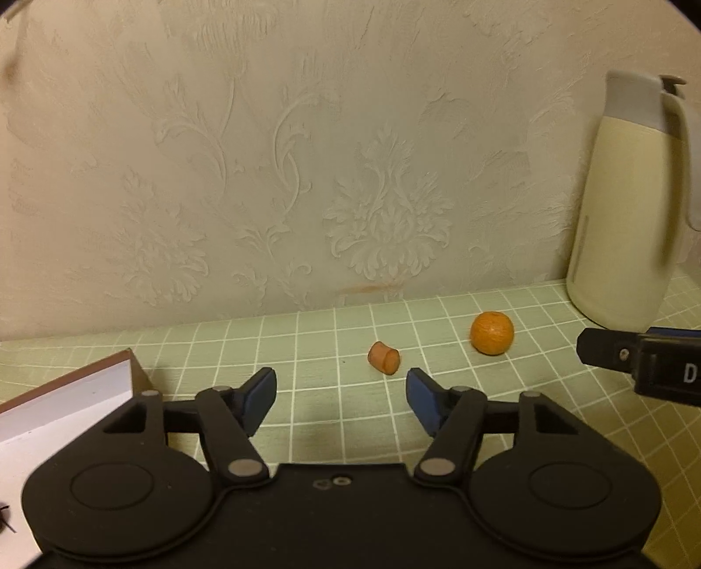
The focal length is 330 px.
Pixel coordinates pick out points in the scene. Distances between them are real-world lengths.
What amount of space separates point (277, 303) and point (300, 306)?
26mm

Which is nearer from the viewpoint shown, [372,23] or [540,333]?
[372,23]

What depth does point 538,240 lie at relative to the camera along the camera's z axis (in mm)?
341

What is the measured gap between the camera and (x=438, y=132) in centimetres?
27.5

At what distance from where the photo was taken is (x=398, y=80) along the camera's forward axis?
0.806 feet

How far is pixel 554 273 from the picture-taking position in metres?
0.368

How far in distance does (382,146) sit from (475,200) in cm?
11.4

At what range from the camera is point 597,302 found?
0.266m

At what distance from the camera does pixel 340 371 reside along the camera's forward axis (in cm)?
26.9

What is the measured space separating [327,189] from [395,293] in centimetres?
14.0

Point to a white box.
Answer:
(66,403)

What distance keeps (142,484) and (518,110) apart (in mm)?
381

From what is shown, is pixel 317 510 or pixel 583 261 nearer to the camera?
pixel 317 510

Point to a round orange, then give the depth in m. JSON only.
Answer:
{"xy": [492, 333], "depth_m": 0.252}

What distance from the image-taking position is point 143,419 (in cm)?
8.0

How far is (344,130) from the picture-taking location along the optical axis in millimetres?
270

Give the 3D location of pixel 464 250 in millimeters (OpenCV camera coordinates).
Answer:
(133, -52, 344)

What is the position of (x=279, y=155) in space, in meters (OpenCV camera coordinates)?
(-0.060, -0.131, 0.278)

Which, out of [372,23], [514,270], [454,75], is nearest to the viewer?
[372,23]
